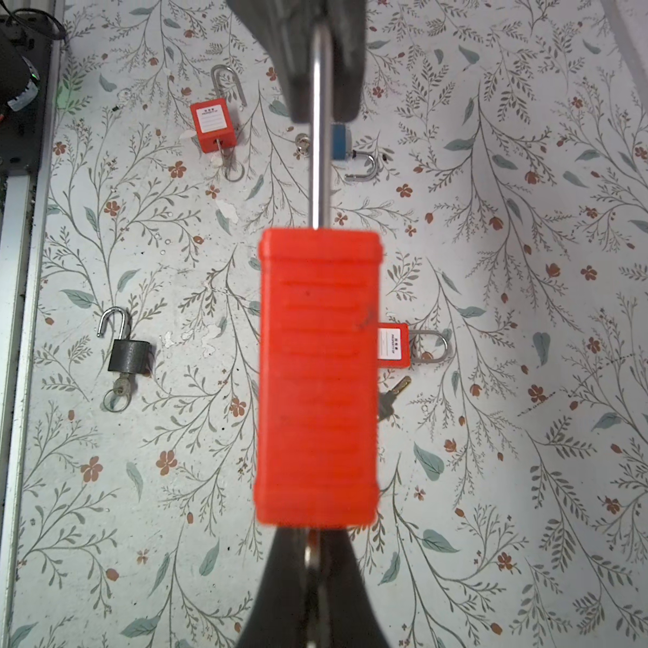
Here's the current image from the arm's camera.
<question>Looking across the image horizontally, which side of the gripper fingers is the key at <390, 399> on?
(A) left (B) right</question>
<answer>(B) right</answer>
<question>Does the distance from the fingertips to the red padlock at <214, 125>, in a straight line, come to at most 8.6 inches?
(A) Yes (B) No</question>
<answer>(B) No</answer>
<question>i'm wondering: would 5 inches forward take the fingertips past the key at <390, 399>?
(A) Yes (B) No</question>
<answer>(B) No</answer>
